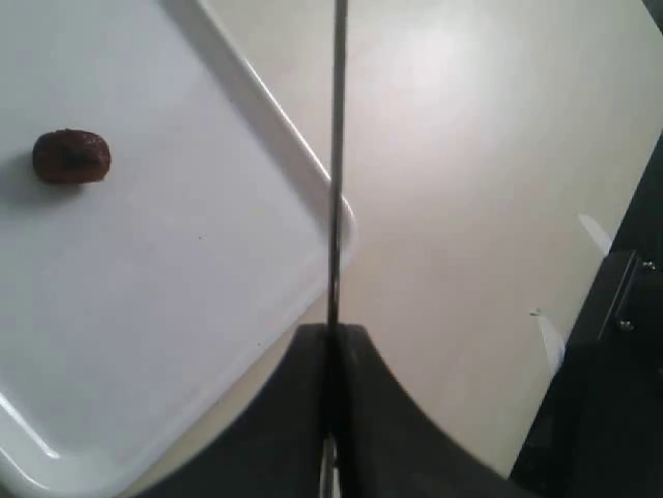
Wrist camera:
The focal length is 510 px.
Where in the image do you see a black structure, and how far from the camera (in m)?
(622, 362), 0.368 metres
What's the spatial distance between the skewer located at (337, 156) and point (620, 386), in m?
0.262
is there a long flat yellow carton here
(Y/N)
N
